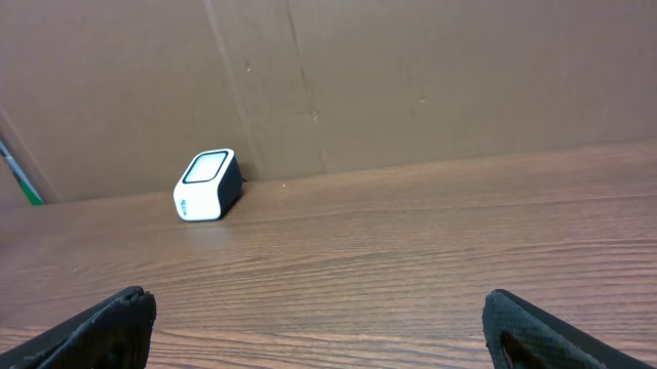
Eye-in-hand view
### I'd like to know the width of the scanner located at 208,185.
12.2 cm.

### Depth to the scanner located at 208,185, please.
56.3 cm.

